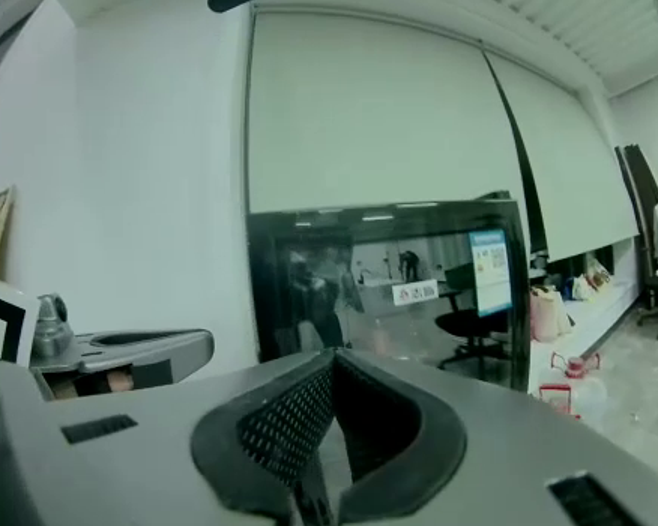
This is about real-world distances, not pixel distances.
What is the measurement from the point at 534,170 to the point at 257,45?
1.963 m

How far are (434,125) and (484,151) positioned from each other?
369 mm

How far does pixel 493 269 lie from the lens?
0.906 ft

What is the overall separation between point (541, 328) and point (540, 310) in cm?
10.0

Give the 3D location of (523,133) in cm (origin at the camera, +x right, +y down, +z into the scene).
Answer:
(141.0, -91.7, 116.1)

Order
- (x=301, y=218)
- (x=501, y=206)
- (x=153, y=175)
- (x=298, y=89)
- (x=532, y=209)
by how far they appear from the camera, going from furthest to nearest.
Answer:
1. (x=532, y=209)
2. (x=298, y=89)
3. (x=153, y=175)
4. (x=501, y=206)
5. (x=301, y=218)

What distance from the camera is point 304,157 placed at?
0.969 m

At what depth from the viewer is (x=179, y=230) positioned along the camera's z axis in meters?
0.776

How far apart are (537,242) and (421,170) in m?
0.975

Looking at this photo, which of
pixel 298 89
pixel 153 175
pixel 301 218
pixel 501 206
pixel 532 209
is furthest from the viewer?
pixel 532 209

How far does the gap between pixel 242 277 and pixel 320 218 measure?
2.138 feet

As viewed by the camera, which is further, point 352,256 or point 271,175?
point 271,175

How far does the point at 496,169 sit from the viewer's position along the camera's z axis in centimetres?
112.0

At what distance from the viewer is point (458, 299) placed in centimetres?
27.0

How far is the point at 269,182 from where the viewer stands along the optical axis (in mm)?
946

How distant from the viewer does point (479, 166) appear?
3.616 ft

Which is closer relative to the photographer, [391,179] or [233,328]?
[233,328]

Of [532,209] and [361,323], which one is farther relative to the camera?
[532,209]

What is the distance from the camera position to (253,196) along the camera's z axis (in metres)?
0.934

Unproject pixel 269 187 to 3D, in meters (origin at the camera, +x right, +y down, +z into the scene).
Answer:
(-0.263, -0.330, 0.945)

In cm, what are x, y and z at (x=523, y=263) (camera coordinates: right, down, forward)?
(29.6, 0.7, 28.1)

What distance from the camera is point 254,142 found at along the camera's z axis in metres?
0.935

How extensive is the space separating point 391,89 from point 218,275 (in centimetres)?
128.8
